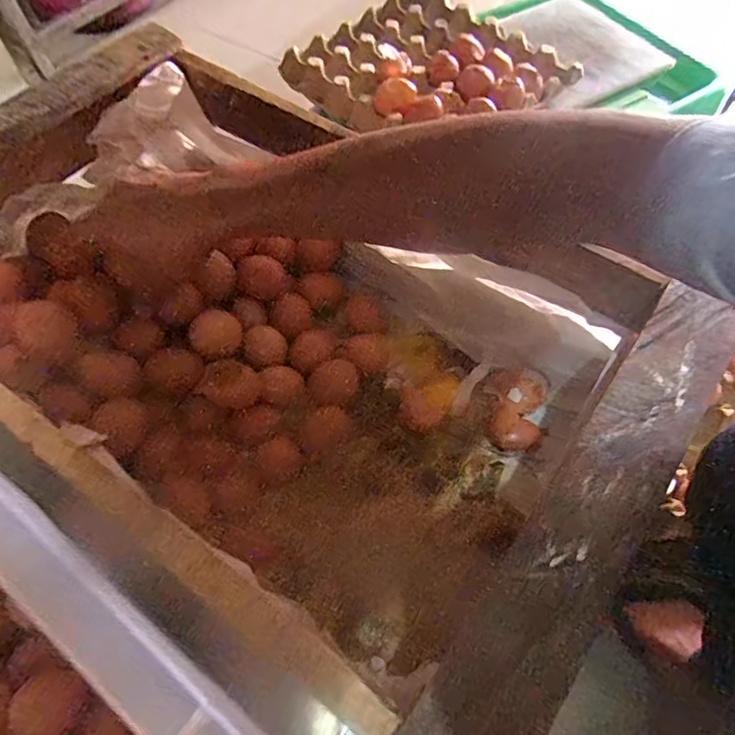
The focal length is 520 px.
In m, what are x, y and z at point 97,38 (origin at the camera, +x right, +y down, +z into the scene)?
(-0.602, -0.733, 1.237)

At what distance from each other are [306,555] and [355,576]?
0.04 metres

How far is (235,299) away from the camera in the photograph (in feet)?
1.65

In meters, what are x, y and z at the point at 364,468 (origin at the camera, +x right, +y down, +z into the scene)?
(-0.002, 0.091, 0.465)

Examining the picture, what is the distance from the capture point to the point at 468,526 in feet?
1.44

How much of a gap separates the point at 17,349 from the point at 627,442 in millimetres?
438

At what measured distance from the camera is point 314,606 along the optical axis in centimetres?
38.7

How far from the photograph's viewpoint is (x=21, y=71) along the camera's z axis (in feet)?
3.64

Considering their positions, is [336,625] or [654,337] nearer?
[654,337]

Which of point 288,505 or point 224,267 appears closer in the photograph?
point 288,505

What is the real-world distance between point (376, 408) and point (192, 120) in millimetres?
328

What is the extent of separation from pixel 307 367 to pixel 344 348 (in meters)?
0.04

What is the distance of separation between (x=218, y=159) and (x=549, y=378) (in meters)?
0.38

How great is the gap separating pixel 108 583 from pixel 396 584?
267 mm

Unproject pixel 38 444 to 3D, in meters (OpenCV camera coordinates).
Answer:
(-0.188, 0.045, 0.300)

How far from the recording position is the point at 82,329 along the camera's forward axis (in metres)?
0.44

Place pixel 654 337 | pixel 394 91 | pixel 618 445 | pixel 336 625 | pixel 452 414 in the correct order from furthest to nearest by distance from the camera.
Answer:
1. pixel 394 91
2. pixel 452 414
3. pixel 336 625
4. pixel 654 337
5. pixel 618 445

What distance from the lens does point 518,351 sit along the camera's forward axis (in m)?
0.49

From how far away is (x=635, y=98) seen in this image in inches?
29.44

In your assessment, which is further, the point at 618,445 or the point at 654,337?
the point at 654,337

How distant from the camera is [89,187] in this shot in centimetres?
52.1

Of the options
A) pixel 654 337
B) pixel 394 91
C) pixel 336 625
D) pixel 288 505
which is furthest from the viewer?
pixel 394 91

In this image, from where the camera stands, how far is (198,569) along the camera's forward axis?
26.3 cm
